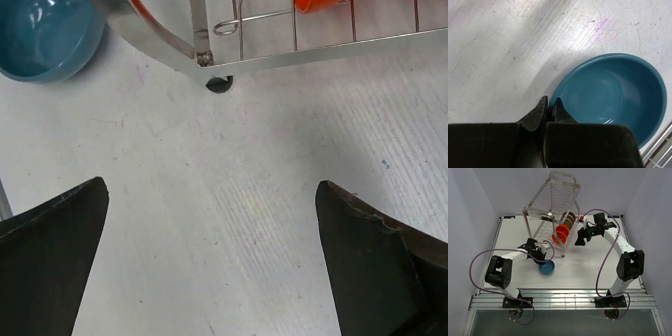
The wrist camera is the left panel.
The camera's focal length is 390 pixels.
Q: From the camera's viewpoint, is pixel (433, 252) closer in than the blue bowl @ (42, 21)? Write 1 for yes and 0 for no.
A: 1
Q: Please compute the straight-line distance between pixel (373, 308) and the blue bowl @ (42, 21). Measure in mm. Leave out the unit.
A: 381
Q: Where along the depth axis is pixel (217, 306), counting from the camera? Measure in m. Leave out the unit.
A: 0.333
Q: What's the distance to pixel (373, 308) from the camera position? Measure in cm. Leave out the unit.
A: 9.6
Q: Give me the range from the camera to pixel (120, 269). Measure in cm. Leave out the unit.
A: 36.2
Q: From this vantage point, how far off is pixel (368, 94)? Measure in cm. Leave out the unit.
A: 29.0
